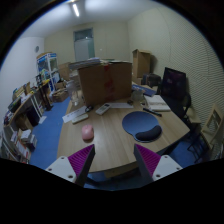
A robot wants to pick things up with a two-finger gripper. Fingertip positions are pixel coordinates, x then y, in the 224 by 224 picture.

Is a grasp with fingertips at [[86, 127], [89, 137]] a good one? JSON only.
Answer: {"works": false, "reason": "finger_hits_object"}

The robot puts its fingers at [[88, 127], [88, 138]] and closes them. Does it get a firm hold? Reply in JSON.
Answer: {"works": false, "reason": "too_narrow"}

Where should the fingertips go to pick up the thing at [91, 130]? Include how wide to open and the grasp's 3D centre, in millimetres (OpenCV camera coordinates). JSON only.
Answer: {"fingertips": [[81, 134], [95, 131]], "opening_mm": 83, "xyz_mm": [-132, 116, 458]}

